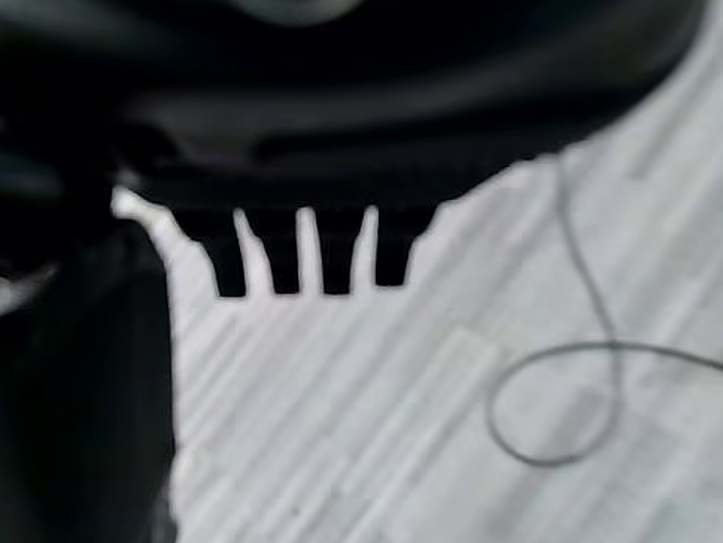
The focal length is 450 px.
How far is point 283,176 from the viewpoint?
70 mm

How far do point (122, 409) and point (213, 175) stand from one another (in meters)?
0.05

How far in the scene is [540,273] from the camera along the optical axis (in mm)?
738

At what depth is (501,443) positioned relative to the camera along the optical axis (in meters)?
0.65

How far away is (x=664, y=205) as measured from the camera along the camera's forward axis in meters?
0.68

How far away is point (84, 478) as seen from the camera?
0.232 feet

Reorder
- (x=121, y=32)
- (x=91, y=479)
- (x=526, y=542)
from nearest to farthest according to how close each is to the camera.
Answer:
(x=121, y=32)
(x=91, y=479)
(x=526, y=542)

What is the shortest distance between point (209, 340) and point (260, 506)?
1.504 feet

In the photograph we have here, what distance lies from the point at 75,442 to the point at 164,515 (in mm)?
41

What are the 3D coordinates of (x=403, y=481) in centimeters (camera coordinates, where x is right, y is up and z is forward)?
(6.6, -33.3, 70.1)

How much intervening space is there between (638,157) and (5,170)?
0.84 meters

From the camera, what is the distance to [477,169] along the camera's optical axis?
7.2 centimetres

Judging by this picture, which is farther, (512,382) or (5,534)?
(512,382)

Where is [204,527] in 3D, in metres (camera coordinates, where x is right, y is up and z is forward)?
(-0.317, -0.518, 0.861)

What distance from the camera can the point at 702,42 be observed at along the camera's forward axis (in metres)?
0.76

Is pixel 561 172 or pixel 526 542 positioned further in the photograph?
pixel 561 172

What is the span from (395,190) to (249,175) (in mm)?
25

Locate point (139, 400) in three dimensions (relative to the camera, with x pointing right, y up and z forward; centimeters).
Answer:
(-4.2, -2.5, 8.2)

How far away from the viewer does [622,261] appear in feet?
2.23

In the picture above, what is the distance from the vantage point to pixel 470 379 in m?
0.72

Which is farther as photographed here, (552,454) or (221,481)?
(221,481)

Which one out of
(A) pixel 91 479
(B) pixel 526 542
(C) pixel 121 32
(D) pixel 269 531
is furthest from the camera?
(D) pixel 269 531

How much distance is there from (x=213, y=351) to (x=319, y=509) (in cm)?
50.9
